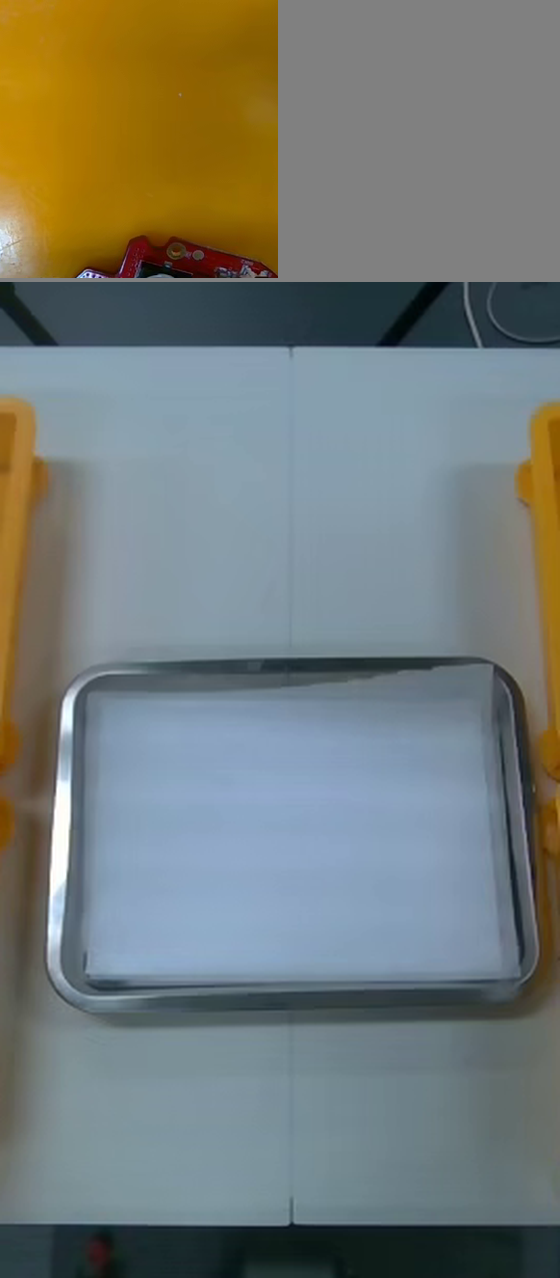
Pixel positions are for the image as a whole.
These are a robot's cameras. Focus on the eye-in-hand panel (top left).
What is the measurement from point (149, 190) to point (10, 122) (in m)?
0.045

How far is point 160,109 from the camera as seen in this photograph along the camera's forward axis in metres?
0.107

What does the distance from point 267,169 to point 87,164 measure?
0.183 ft

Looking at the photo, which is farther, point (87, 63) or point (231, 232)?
point (231, 232)

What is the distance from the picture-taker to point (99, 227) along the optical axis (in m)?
0.120

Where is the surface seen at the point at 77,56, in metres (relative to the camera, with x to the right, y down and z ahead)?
(-0.016, -0.022, 0.099)

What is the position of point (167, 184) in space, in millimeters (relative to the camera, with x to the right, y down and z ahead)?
(9, 14, 117)

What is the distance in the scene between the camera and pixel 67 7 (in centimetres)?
9.4

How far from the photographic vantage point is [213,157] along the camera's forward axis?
0.115 m

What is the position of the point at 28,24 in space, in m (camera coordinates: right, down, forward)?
(-0.028, -0.029, 0.094)

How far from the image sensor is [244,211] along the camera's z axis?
0.124m

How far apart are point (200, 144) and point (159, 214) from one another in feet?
0.087

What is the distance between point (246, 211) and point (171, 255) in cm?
2.8

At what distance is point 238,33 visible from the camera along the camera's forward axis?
0.101m

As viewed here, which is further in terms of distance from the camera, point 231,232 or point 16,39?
point 231,232

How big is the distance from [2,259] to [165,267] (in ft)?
0.168

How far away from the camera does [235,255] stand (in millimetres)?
121

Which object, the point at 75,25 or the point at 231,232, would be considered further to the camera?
the point at 231,232

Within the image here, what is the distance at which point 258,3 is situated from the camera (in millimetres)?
98

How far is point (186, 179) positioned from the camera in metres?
0.117
